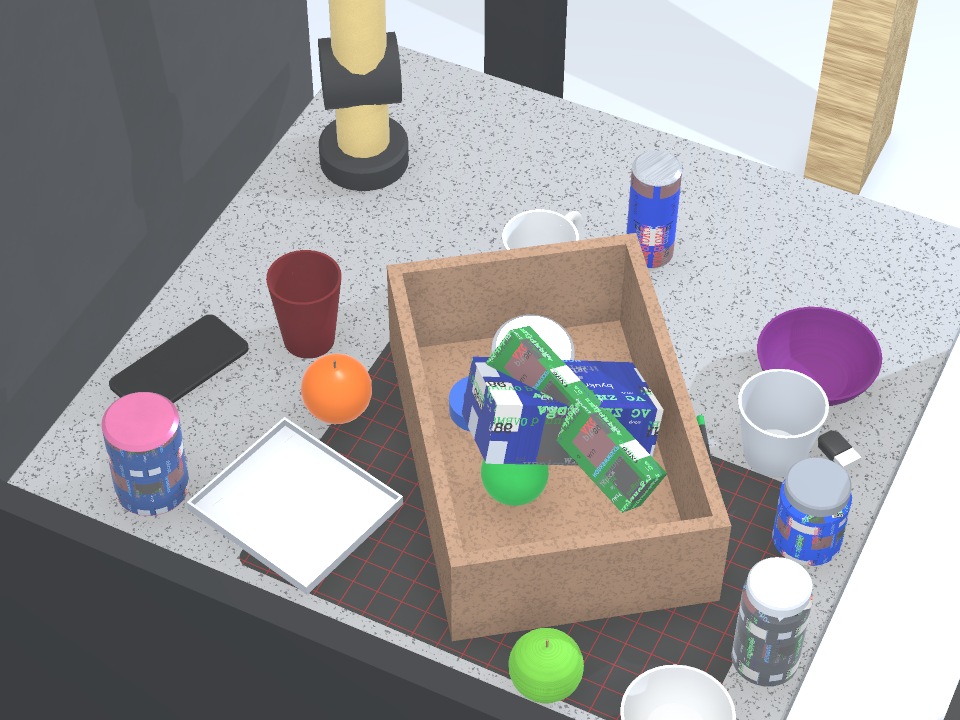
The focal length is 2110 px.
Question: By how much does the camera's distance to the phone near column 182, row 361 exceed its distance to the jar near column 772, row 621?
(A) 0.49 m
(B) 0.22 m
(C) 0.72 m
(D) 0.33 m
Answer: (D)

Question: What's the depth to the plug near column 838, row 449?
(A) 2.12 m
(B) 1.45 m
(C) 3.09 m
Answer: (A)

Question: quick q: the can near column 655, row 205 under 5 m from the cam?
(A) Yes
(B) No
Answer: (A)

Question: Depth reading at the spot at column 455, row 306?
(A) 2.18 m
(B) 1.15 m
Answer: (A)

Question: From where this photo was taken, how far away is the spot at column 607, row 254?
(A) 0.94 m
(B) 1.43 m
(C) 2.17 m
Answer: (C)

